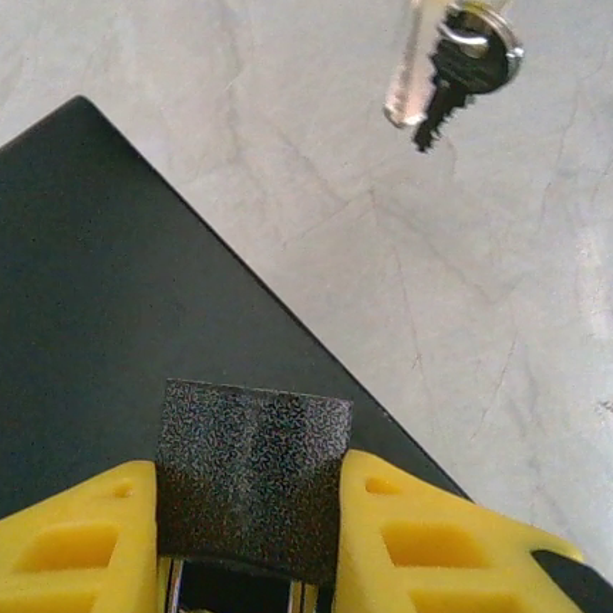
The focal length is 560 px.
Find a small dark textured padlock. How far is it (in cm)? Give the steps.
Position in the image: (252, 474)
Edge pixels: (240, 568), (259, 390)
Span in the image = √((259 - 240)² + (568 - 390)²) = 179 px
Actual span ≈ 2.6 cm
Depth = focal length · actual span / span in the image = 560 · 2.6 / 179 = 8.1 cm
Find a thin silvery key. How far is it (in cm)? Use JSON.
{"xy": [416, 54], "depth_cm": 6.9}
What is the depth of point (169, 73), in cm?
35.8
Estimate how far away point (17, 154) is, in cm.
13.3
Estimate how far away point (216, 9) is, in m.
0.373
